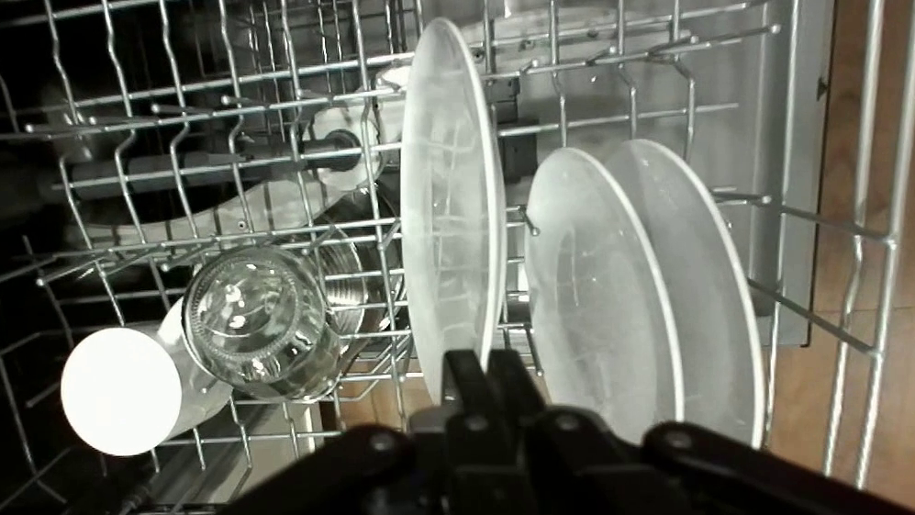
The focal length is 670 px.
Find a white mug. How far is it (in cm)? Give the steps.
Position in the image: (120, 392)
Opposite edges: (110, 328), (167, 439)
Apparent size = √((167 - 110)² + (439 - 328)²) = 125 px
Actual size ≈ 7.8 cm
Depth = focal length × actual size / apparent size = 670 × 7.8 / 125 = 41.8 cm
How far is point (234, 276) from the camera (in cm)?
35.0
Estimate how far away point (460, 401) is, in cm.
13.9
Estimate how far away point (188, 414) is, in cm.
43.9
